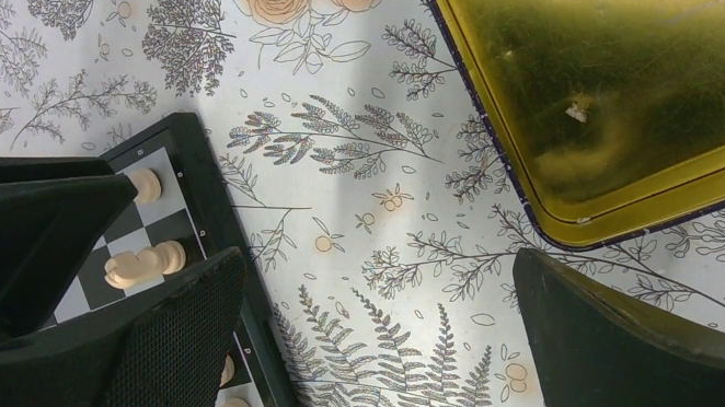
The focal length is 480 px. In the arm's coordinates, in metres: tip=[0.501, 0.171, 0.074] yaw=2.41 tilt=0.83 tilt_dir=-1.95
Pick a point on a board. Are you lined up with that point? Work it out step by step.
Board: at (190, 217)
Spot straight below the gripper: (435, 225)
Offset right in the image ≈ -0.123 m
Offset up in the image ≈ 0.000 m
Image right, in the arm's axes = (cos(yaw), sin(yaw)) = (cos(2.41), sin(2.41)) = (-0.744, 0.668)
Image up, in the arm's axes = (-sin(yaw), cos(yaw)) = (-0.668, -0.744)
Move = offset right × image right + offset up × image up = -0.123 × (-0.744, 0.668) + 0.000 × (-0.668, -0.744) = (0.092, -0.082) m
Target = tip + move = (0.501, 0.171) + (0.092, -0.082) = (0.593, 0.089) m
Length of the move = √(0.092² + (-0.082)²) = 0.123 m
Lined up (within 0.02 m)? 0.123 ≥ 0.02, so no
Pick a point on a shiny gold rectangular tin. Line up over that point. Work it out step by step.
Shiny gold rectangular tin: at (651, 41)
Spot straight below the gripper: (435, 225)
Offset right in the image ≈ 0.080 m
Offset up in the image ≈ 0.072 m
Image right, in the arm's axes = (cos(yaw), sin(yaw)) = (cos(2.41), sin(2.41)) = (-0.744, 0.668)
Image up, in the arm's axes = (-sin(yaw), cos(yaw)) = (-0.668, -0.744)
Move = offset right × image right + offset up × image up = 0.080 × (-0.744, 0.668) + 0.072 × (-0.668, -0.744) = (-0.108, 0.000) m
Target = tip + move = (0.501, 0.171) + (-0.108, 0.000) = (0.393, 0.171) m
Length of the move = √((-0.108)² + 0.000²) = 0.108 m
Lined up already (within 0.02 m)? 0.108 ≥ 0.02, so no
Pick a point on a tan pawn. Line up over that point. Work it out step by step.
Tan pawn: at (151, 192)
Spot straight below the gripper: (435, 225)
Offset right in the image ≈ -0.147 m
Offset up in the image ≈ 0.011 m
Image right, in the arm's axes = (cos(yaw), sin(yaw)) = (cos(2.41), sin(2.41)) = (-0.744, 0.668)
Image up, in the arm's axes = (-sin(yaw), cos(yaw)) = (-0.668, -0.744)
Move = offset right × image right + offset up × image up = -0.147 × (-0.744, 0.668) + 0.011 × (-0.668, -0.744) = (0.102, -0.106) m
Target = tip + move = (0.501, 0.171) + (0.102, -0.106) = (0.603, 0.065) m
Length of the move = √(0.102² + (-0.106)²) = 0.147 m
Lined up already (within 0.02 m)? 0.147 ≥ 0.02, so no
